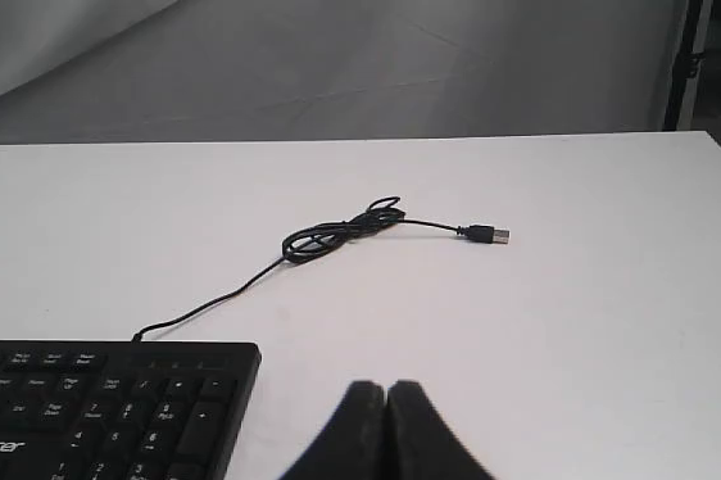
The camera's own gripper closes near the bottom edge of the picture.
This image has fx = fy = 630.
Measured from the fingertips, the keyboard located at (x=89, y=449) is 9.5 inches away.
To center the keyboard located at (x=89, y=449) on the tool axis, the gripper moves 5.5 inches left and 4.4 inches down.
